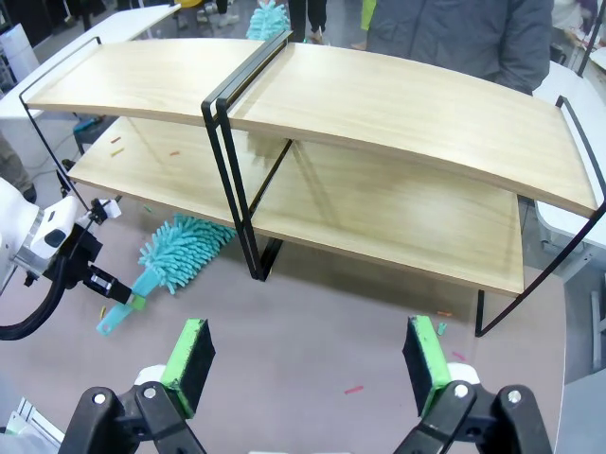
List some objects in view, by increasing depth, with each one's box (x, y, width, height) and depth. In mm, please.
green paper scrap: [130, 295, 16, 15], 512 mm
white table: [534, 62, 72, 219], 1024 mm
white table: [0, 5, 181, 115], 1535 mm

